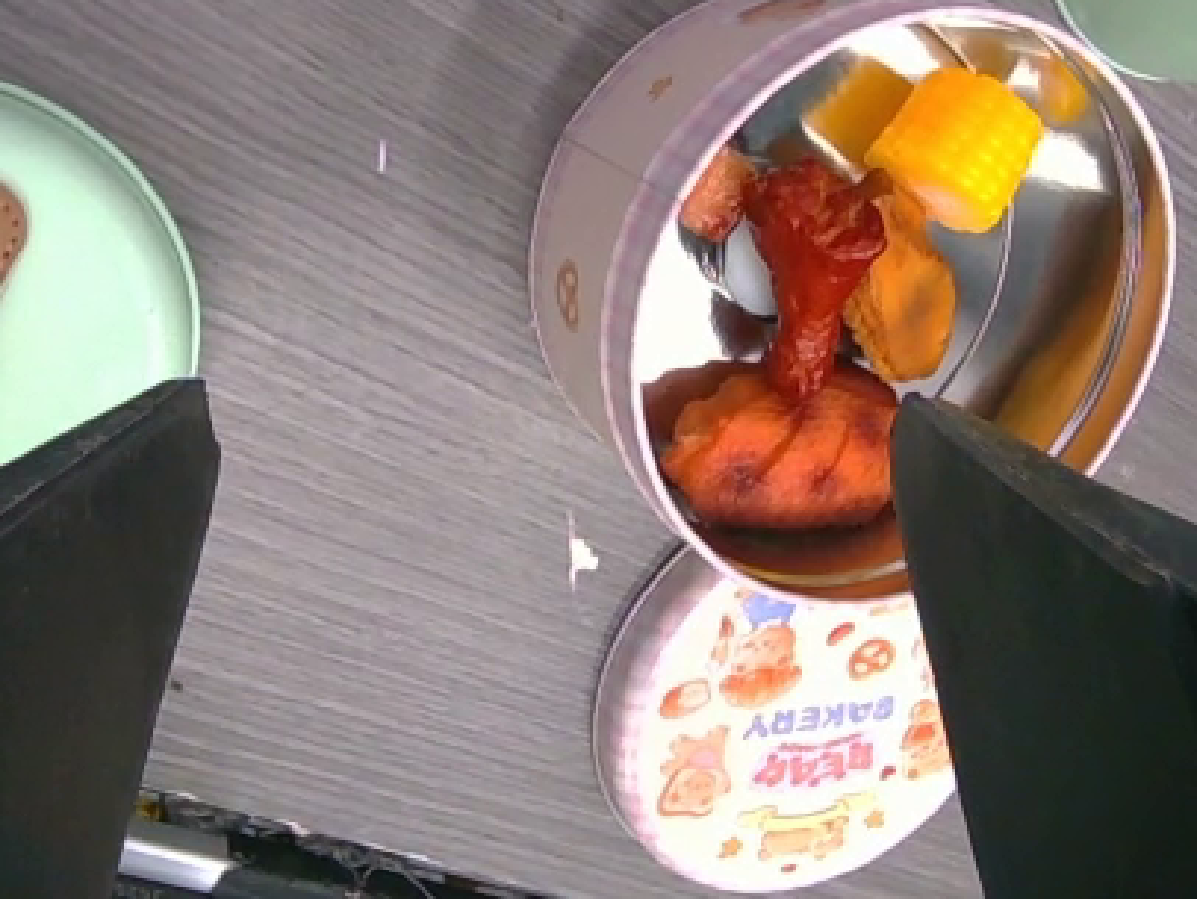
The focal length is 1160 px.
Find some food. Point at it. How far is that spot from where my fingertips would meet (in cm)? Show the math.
Where the fingertips would meet: at (549, 410), depth ≈ 14.9 cm
Food: at (759, 458), depth ≈ 27.6 cm
Forward = object depth - fingertip depth = 27.6 - 14.9 = 12.7 cm
Right of the fingertips ≈ 4.8 cm
Down from the fingertips ≈ 2.6 cm
Total distance = √(forward² + right² + down²) = √(12.7² + 4.8² + 2.6²) = 13.8 cm
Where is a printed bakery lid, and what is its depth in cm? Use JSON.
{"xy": [773, 753], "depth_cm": 33.1}
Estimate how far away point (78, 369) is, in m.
0.229
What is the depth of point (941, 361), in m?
0.312
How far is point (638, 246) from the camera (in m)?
0.219
